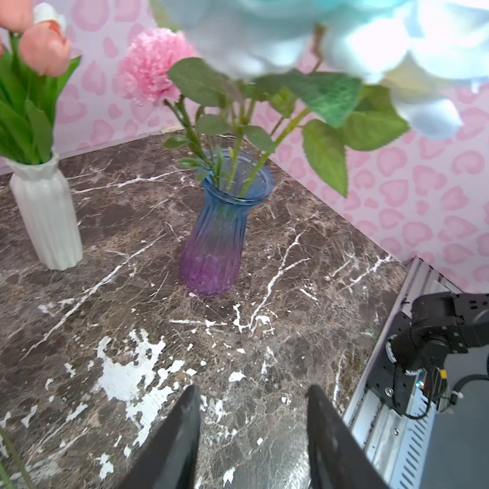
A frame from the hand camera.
Prompt: Relative to the white vase, which way, left or right in the camera view, is the gripper's sideways misalignment?
Response: Right

Prompt: If the picture stays fixed, which way must the frame move to put the white vase in the centre, right or left?
Response: Left

Prompt: Is more or less of the ruffled pink flower at pixel (152, 69) found on the photo's left half than on its right half?
Response: More

Prompt: Is the ruffled pink flower at pixel (152, 69) neither right of the centre nor in the exact middle of the photo?
Response: Yes

Prompt: With two side-by-side cameras at this spot, which would have the bigger pixel offset between views: the white vase or the ruffled pink flower at pixel (152, 69)?
Response: The ruffled pink flower

Prompt: Which fits the blank to make this false, closer to or farther from: 'the white vase is ___ the camera than the ruffled pink flower at pixel (152, 69)'?
Response: Closer to

